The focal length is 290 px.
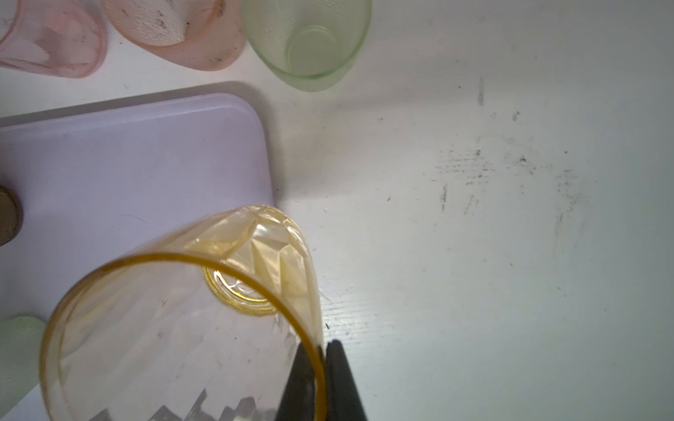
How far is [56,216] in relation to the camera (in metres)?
0.243

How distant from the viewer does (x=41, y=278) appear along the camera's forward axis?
0.819ft

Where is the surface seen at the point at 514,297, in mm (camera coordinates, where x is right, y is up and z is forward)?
(150, -68, 265)

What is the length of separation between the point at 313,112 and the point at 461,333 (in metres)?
0.218

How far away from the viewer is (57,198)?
24.1 cm

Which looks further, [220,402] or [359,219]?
[359,219]

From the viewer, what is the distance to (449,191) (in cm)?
25.1

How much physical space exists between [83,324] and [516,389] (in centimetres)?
32.0

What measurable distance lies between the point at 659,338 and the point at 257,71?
39.9 centimetres

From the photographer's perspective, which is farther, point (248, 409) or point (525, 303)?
point (525, 303)

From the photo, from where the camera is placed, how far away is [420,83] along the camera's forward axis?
239mm

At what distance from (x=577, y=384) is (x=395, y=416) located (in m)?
0.158

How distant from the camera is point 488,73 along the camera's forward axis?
239 mm

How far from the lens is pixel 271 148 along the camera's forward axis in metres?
0.242

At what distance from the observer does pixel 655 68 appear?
0.242 meters

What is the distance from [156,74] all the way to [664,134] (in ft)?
1.384

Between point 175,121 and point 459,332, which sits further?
point 459,332

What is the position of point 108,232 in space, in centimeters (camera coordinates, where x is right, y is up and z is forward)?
(-20.1, -1.7, 24.6)

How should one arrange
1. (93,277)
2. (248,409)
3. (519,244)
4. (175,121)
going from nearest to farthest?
1. (93,277)
2. (248,409)
3. (175,121)
4. (519,244)

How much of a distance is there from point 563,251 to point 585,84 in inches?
5.06

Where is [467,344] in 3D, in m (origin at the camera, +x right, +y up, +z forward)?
(0.112, -0.107, 0.269)

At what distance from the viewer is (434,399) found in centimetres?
27.5

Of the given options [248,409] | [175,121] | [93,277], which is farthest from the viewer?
[175,121]
